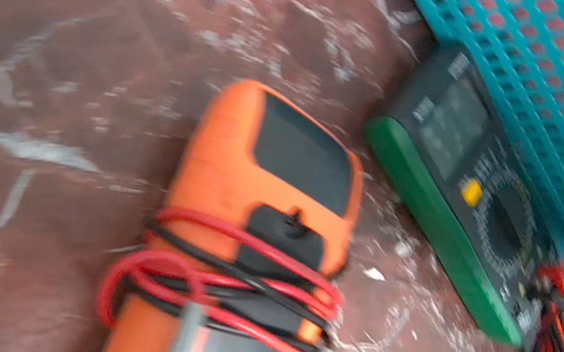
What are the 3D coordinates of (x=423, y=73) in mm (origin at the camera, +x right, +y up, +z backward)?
(78, 54, -256)

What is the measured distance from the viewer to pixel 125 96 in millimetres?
176

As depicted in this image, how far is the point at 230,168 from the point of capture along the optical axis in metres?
0.153

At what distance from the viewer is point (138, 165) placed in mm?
177

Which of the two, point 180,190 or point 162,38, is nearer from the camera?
point 180,190

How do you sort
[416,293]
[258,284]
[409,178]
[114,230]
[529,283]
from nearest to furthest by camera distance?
[258,284]
[114,230]
[409,178]
[416,293]
[529,283]

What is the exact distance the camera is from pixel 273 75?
0.726ft

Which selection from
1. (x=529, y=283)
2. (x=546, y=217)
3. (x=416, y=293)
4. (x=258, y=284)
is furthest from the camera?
(x=546, y=217)

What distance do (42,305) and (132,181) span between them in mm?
55

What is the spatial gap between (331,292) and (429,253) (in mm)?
131

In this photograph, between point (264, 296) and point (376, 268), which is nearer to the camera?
point (264, 296)

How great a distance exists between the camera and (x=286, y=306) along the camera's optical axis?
15.8cm

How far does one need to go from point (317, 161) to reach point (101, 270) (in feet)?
0.308

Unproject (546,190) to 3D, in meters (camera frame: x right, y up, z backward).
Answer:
(0.181, -0.010, -0.322)

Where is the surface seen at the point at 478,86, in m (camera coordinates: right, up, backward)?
(0.117, 0.050, -0.277)

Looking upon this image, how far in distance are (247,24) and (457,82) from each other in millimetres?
130

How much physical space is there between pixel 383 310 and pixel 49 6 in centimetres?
21.8

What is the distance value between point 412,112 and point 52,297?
0.191 metres

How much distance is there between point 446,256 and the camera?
0.907 ft

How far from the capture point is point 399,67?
10.99 inches

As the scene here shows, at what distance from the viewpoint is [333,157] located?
0.590 ft

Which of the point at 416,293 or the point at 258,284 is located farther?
the point at 416,293

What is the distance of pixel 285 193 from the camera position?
0.163m
